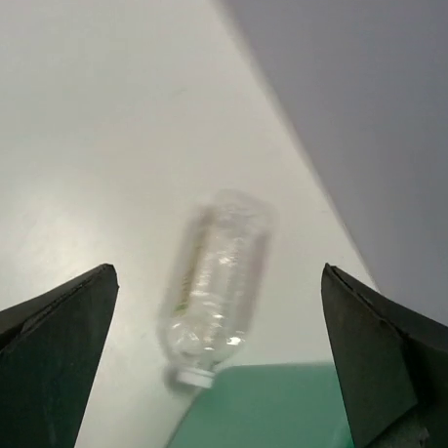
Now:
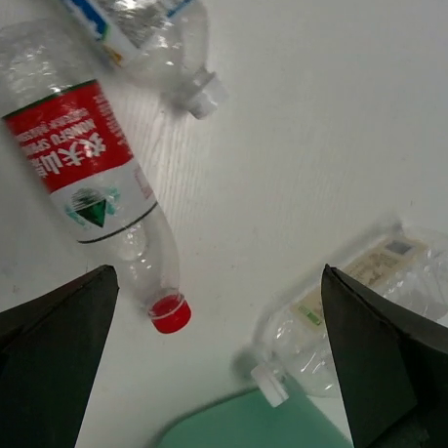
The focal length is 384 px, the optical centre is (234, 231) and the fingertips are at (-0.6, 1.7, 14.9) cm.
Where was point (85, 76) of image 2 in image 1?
out of view
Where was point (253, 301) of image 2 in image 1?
[140, 331]
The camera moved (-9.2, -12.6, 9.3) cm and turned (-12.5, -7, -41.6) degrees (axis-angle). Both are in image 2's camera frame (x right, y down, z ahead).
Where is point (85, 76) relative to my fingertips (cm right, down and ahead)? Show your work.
Same point in image 1: out of view, so can't triangulate
Depth by eye ≈ 22.8 cm
Right of the camera ≈ -9.0 cm
Down from the camera ≈ -9.3 cm
From the fingertips = (right, down, depth) - fingertips = (-9.0, -9.3, 22.8) - (-0.6, 1.7, 14.9) = (-8.4, -11.0, 7.9) cm
Between the fingers? no
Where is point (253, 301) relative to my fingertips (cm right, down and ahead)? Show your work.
Same point in image 1: (140, 331)
Lens distortion: small
With the camera's turn undone = (140, 331) rotated by (12.5, 7, 41.6) degrees = (174, 183)
Parallax in y = 183 - 301 = -118 px
Pixels from centre = 183 - 231 = -48 px
Depth = (focal length · move down - pixels from centre · move ahead) / parallax = (384 · (-12.6) - (-48) · 9.3) / (-118) = (-4838.4 - (-446.4)) / (-118) = -4392 / (-118) = 37.2 cm
Right of the camera = (x - centre x) · depth / focal length = (253 - 234) · 37.2 / 384 = 1.8 cm
Down from the camera = (y - centre y) · depth / focal length = (301 - 231) · 37.2 / 384 = 6.8 cm
From the fingertips = (right, down, depth) - fingertips = (1.8, 6.8, 37.2) - (-0.6, 1.7, 14.9) = (2.4, 5.1, 22.3) cm
Between the fingers? no
